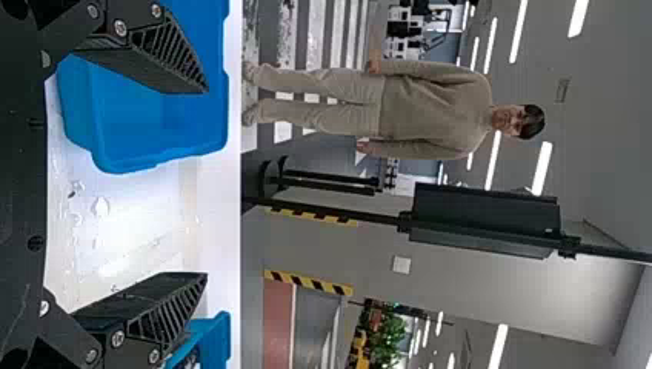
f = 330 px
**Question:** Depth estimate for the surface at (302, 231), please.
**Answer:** 274.5cm

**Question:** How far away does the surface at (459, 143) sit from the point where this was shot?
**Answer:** 193.0cm

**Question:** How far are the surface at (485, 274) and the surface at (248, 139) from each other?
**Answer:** 197.7cm

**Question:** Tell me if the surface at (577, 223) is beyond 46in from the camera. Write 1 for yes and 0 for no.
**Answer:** 1

